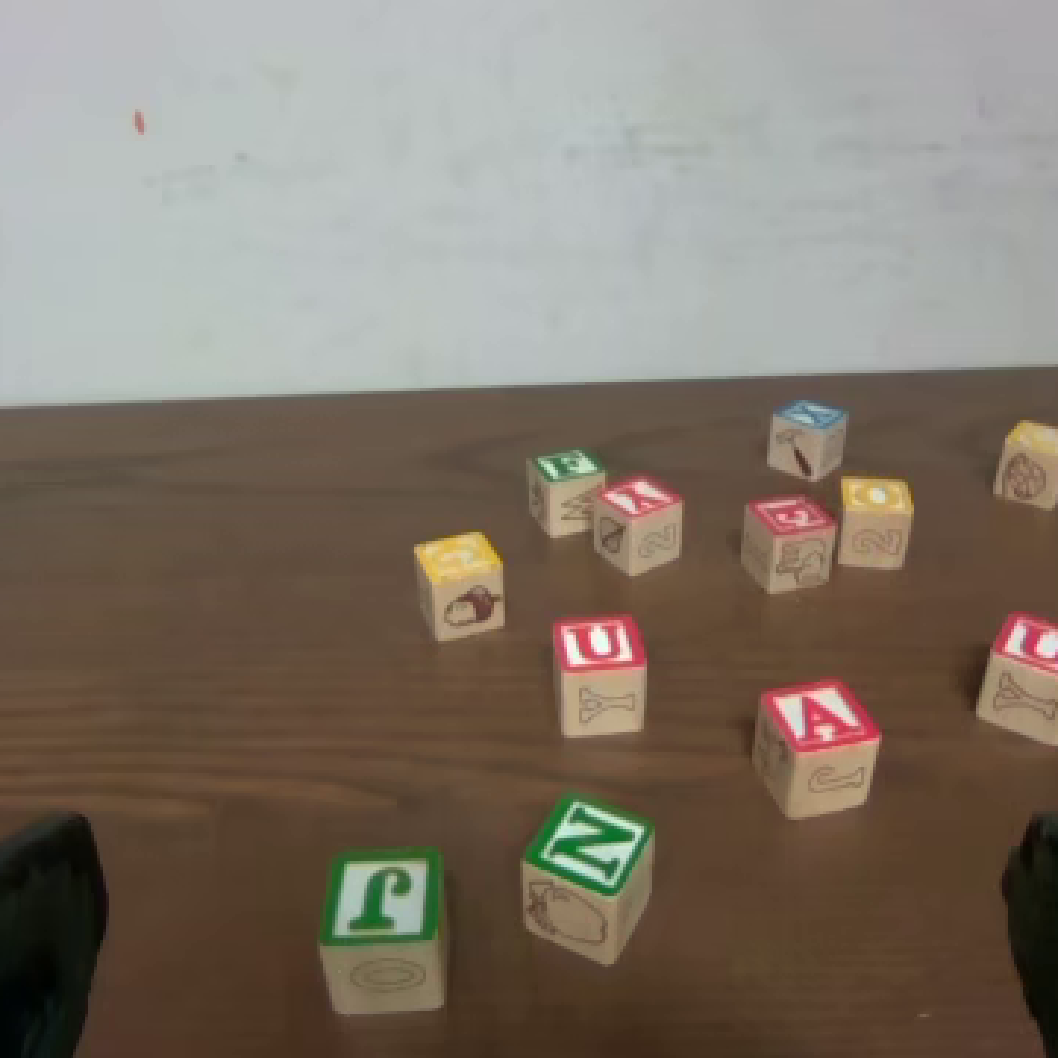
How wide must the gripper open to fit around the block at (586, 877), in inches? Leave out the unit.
1.5

